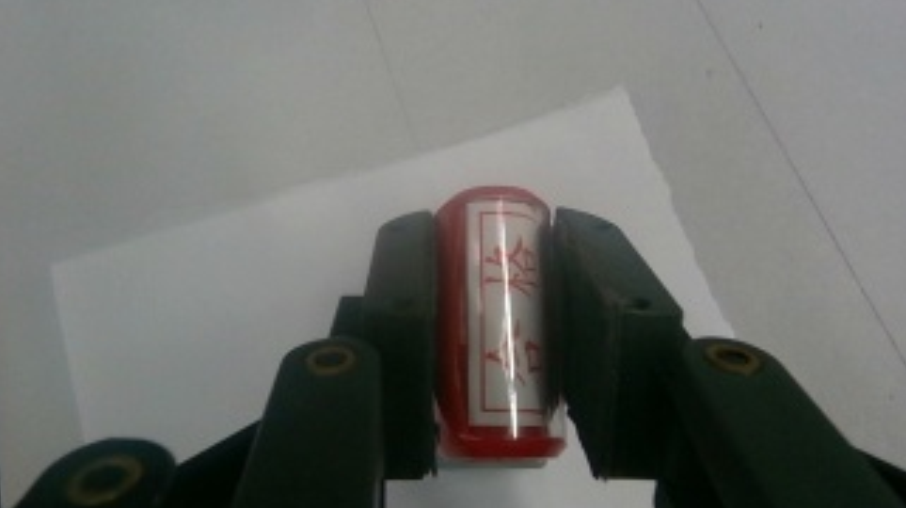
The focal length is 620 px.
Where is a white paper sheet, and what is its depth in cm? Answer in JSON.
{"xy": [187, 306], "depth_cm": 14.0}
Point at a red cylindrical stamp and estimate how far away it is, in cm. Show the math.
Position in the image: (495, 396)
Opposite edges: (487, 187), (503, 460)
Size in the image = sqrt((503 - 487)^2 + (460 - 187)^2) = 273 px
True size: about 4.1 cm
Depth = focal length * true size / size in the image = 620 * 4.1 / 273 = 9.3 cm
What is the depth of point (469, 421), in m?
0.085
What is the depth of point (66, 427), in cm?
13.0
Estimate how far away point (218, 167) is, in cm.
15.2
